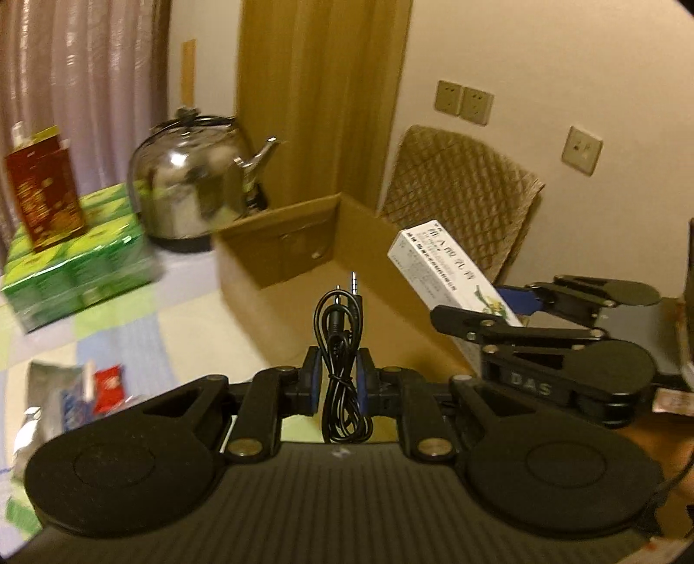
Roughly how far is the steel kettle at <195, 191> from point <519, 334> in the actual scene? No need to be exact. 0.54 m.
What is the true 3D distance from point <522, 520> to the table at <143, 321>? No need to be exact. 0.50 m.
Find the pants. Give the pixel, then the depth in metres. The camera can't see the pants from here.
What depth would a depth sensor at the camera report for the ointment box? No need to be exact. 0.21 m.
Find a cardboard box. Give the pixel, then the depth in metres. <278, 247>, 0.47 m
